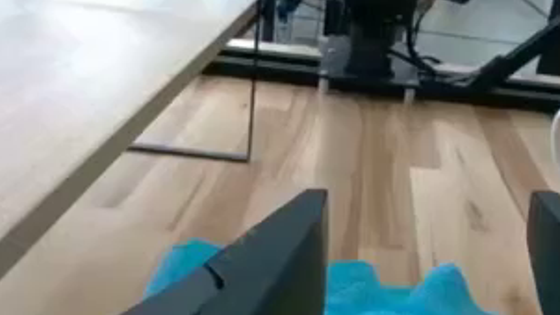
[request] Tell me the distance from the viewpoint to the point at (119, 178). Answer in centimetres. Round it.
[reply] About 52 cm.
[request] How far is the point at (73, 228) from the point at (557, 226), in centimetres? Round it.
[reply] Around 41 cm, point to point.
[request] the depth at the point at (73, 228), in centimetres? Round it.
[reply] Somewhere near 45 cm.
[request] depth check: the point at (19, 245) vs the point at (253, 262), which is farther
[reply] Looks like the point at (19, 245).
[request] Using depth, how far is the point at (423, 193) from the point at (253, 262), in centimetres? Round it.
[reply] About 46 cm apart.
